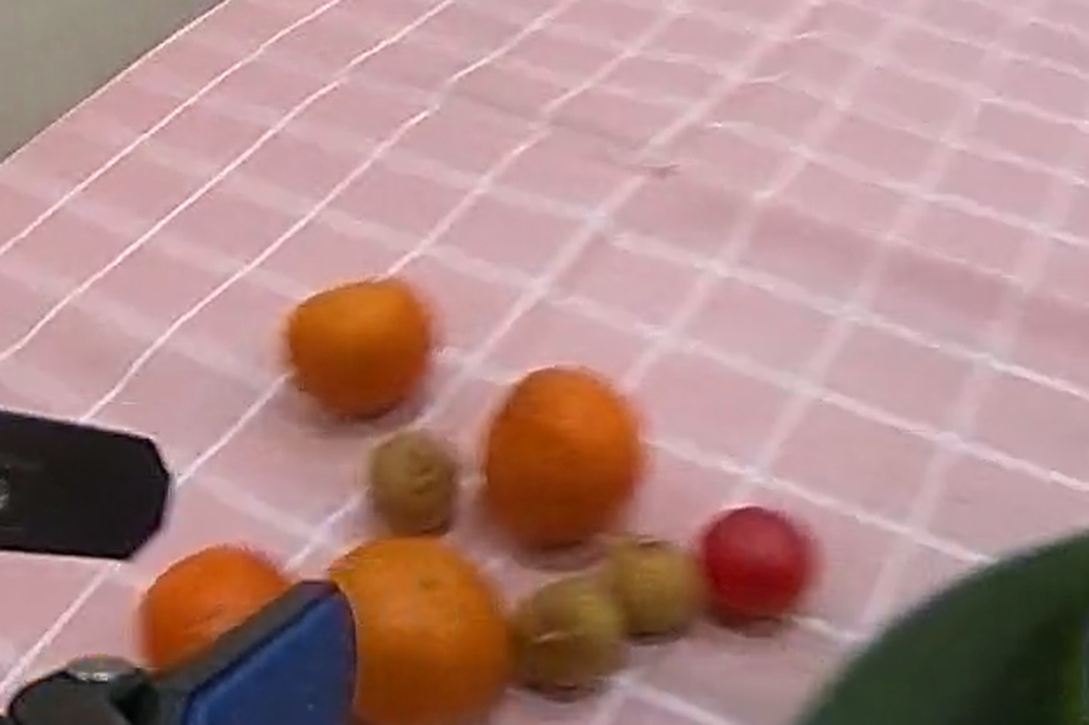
Question: Counting the green colander and the red tomato at <756, 564>, how many lie further left in the image than the red tomato at <756, 564>: one or none?
Options: one | none
Answer: none

Question: Relative to the green colander, is the camera's pointing error a rightward one?
Options: yes | no
Answer: no

